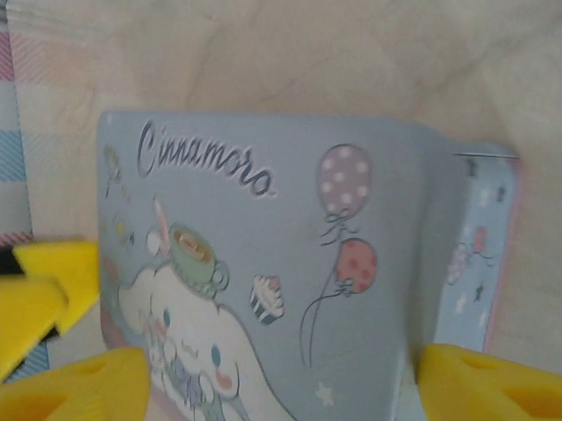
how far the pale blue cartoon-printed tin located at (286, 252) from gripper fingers 1.2 in
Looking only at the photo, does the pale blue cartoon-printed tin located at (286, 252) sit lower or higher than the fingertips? higher
